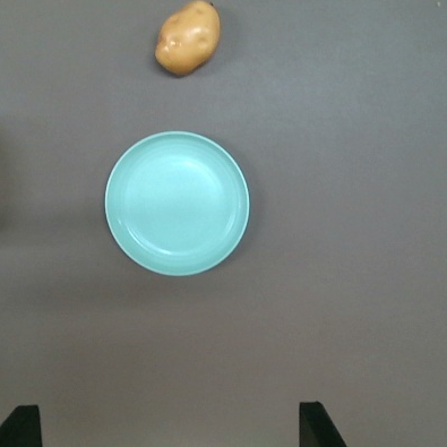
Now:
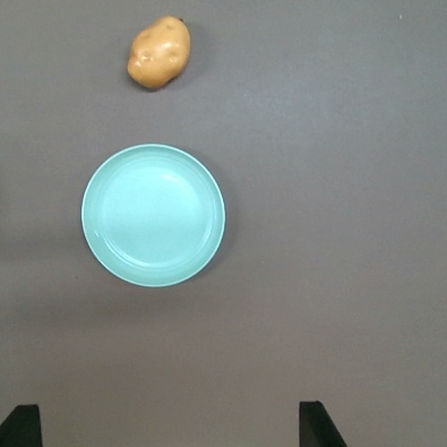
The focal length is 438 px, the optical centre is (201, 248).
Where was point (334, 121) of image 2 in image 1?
[364, 112]
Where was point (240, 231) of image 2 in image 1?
[263, 222]
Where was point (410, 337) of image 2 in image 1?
[431, 333]
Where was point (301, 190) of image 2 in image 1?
[327, 182]
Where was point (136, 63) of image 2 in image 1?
[164, 49]
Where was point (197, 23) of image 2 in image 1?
[227, 7]
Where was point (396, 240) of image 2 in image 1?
[422, 235]
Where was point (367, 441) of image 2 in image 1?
[382, 435]
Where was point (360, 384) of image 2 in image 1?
[378, 378]
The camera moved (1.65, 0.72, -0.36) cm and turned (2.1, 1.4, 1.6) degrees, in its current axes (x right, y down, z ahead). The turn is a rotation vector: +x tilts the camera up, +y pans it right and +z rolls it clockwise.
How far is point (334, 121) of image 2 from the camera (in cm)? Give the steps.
Match in image 1: (364, 112)
Lens distortion: small
Corrected for the turn = (364, 112) rotated by (-2.1, -1.4, -1.6) degrees = (347, 126)
Parallax in x = 347 - 334 = 13 px
Pixels from centre = 347 - 201 = 146 px
Depth = (focal length * move right - pixels from centre * move ahead) / parallax = (438 * 1.65 - 146 * (-0.36)) / 13 = (722.7 - (-52.56)) / 13 = 775.26 / 13 = 59.6 cm
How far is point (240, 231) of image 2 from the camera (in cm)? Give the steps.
Match in image 1: (263, 222)
Lens distortion: small
Corrected for the turn = (263, 222) rotated by (-2.1, -1.4, -1.6) degrees = (252, 237)
Parallax in x = 252 - 240 = 12 px
Pixels from centre = 252 - 201 = 51 px
Depth = (focal length * move right - pixels from centre * move ahead) / parallax = (438 * 1.65 - 51 * (-0.36)) / 12 = (722.7 - (-18.36)) / 12 = 741.06 / 12 = 61.8 cm
